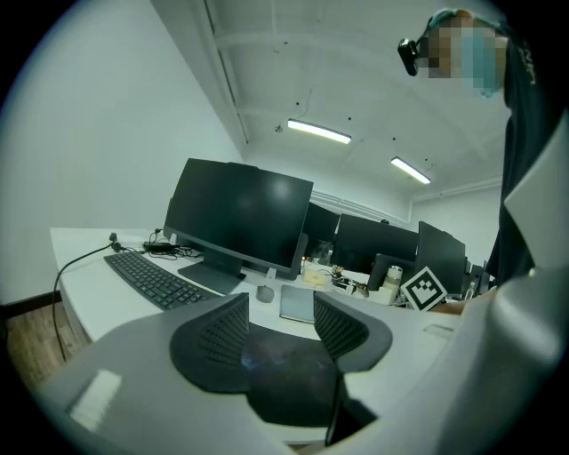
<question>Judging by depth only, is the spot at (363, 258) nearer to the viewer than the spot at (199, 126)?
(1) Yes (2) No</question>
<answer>(1)</answer>
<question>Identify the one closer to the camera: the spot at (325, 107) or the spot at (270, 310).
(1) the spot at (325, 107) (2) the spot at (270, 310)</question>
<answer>(2)</answer>
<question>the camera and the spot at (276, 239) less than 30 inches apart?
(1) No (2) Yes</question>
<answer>(2)</answer>
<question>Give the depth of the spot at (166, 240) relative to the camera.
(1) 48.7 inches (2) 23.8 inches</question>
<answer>(2)</answer>
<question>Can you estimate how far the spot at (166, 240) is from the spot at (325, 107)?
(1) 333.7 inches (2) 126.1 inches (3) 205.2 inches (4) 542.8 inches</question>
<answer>(2)</answer>
